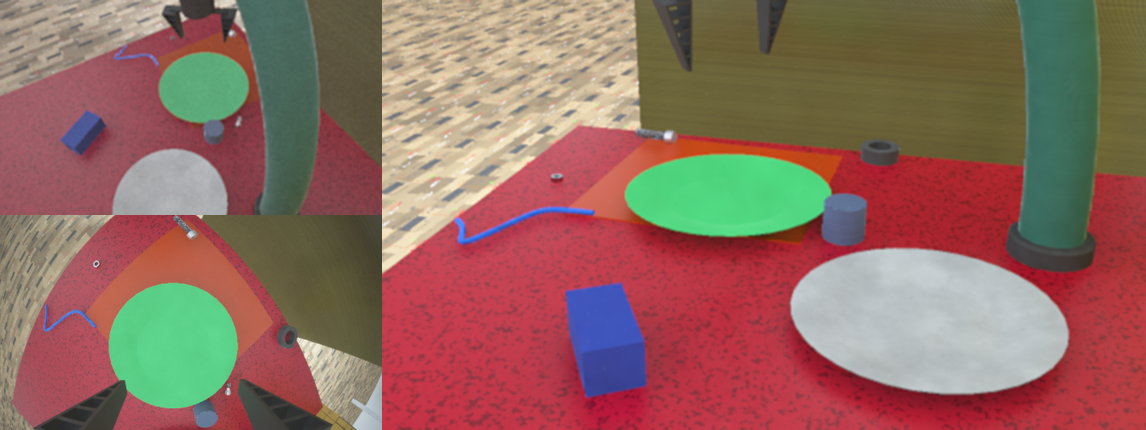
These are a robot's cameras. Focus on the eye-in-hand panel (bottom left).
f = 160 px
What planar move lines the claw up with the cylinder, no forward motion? Right: 1.8 in, down: 5.6 in.
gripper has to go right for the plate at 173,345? Nope.
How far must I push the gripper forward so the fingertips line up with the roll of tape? ~7.1 in.
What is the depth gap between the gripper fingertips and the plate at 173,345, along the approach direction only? ~6.4 in.
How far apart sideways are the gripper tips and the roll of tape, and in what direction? Right: 10.0 in.
